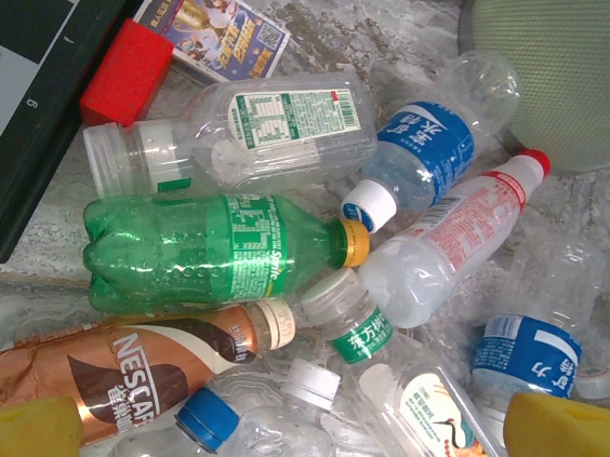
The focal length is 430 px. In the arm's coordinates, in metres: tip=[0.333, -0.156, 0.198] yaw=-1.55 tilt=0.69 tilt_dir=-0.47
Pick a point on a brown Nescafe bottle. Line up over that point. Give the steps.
Brown Nescafe bottle: at (117, 366)
Going straight down, the gripper lands at: (195, 365)
Offset right in the picture ~ -0.038 m
Offset up in the picture ~ 0.001 m
Picture right, in the arm's axes = (cos(yaw), sin(yaw)) = (cos(-1.55), sin(-1.55)) = (0.021, -1.000)
Picture up, in the arm's axes = (-sin(yaw), cos(yaw)) = (1.000, 0.021)
Move = offset right * picture right + offset up * picture up = -0.038 * (0.021, -1.000) + 0.001 * (1.000, 0.021) = (0.000, 0.038) m
Target = tip + move = (0.333, -0.156) + (0.000, 0.038) = (0.333, -0.118) m
Length of the move = sqrt(0.000**2 + 0.038**2) = 0.038 m
Lined up already (within 0.02 m)? 0.038 >= 0.02, so no
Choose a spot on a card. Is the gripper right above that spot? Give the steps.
Card: at (221, 27)
Going straight down, the gripper lands at: (195, 365)
Offset right in the picture ~ 0.013 m
Offset up in the picture ~ 0.209 m
Picture right, in the arm's axes = (cos(yaw), sin(yaw)) = (cos(-1.55), sin(-1.55)) = (0.021, -1.000)
Picture up, in the arm's axes = (-sin(yaw), cos(yaw)) = (1.000, 0.021)
Move = offset right * picture right + offset up * picture up = 0.013 * (0.021, -1.000) + 0.209 * (1.000, 0.021) = (0.209, -0.009) m
Target = tip + move = (0.333, -0.156) + (0.209, -0.009) = (0.542, -0.165) m
Length of the move = sqrt(0.209**2 + (-0.009)**2) = 0.209 m
Lined up (within 0.02 m)? 0.209 >= 0.02, so no
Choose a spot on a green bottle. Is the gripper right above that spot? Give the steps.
Green bottle: at (204, 255)
Going straight down, the gripper lands at: (195, 365)
Offset right in the picture ~ 0.001 m
Offset up in the picture ~ 0.055 m
Picture right, in the arm's axes = (cos(yaw), sin(yaw)) = (cos(-1.55), sin(-1.55)) = (0.021, -1.000)
Picture up, in the arm's axes = (-sin(yaw), cos(yaw)) = (1.000, 0.021)
Move = offset right * picture right + offset up * picture up = 0.001 * (0.021, -1.000) + 0.055 * (1.000, 0.021) = (0.055, 0.000) m
Target = tip + move = (0.333, -0.156) + (0.055, 0.000) = (0.388, -0.156) m
Length of the move = sqrt(0.055**2 + 0.000**2) = 0.055 m
Lined up (within 0.02 m)? 0.055 >= 0.02, so no
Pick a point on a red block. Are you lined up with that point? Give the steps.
Red block: at (124, 69)
Going straight down, the gripper lands at: (195, 365)
Offset right in the picture ~ -0.043 m
Offset up in the picture ~ 0.162 m
Picture right, in the arm's axes = (cos(yaw), sin(yaw)) = (cos(-1.55), sin(-1.55)) = (0.021, -1.000)
Picture up, in the arm's axes = (-sin(yaw), cos(yaw)) = (1.000, 0.021)
Move = offset right * picture right + offset up * picture up = -0.043 * (0.021, -1.000) + 0.162 * (1.000, 0.021) = (0.161, 0.046) m
Target = tip + move = (0.333, -0.156) + (0.161, 0.046) = (0.494, -0.110) m
Length of the move = sqrt(0.161**2 + 0.046**2) = 0.167 m
Lined up (within 0.02 m)? 0.167 >= 0.02, so no
